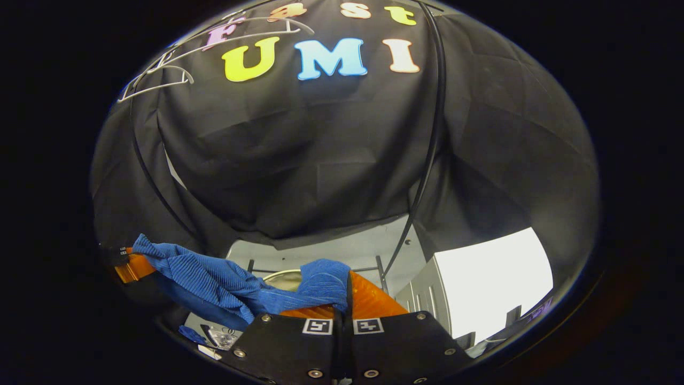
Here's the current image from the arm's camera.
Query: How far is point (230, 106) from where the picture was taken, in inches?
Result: about 22.4 inches
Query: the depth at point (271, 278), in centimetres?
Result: about 46.8 centimetres
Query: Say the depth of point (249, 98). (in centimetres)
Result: about 57.9 centimetres
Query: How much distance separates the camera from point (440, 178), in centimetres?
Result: about 98.0 centimetres
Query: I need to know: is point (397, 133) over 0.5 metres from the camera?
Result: yep
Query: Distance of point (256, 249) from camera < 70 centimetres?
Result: nope
